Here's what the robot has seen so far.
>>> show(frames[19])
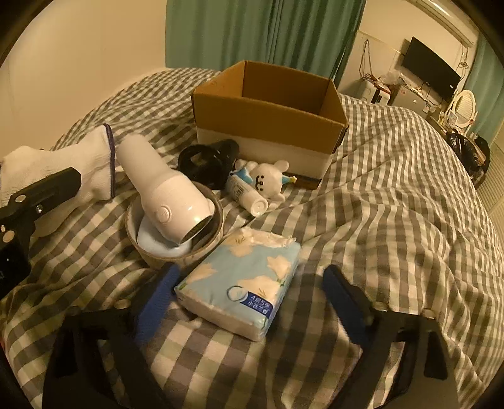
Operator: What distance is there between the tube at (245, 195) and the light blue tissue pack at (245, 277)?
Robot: 10.0 cm
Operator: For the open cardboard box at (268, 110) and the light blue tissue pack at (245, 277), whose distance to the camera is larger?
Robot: the open cardboard box
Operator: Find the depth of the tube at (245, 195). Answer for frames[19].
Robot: 18.6 cm
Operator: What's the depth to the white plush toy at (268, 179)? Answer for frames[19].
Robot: 22.3 cm
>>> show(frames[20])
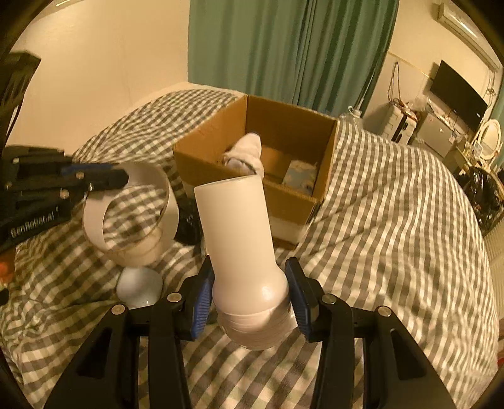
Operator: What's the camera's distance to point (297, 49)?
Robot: 151.6 cm
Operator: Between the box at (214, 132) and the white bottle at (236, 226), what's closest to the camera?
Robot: the white bottle
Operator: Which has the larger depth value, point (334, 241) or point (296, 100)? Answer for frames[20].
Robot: point (296, 100)
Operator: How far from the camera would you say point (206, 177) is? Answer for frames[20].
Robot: 21.6 cm
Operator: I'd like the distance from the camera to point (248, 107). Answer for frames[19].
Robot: 18.6 cm
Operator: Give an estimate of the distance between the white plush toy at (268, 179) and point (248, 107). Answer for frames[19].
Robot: 8.5 cm
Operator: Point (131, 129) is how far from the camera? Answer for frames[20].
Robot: 36.2 cm
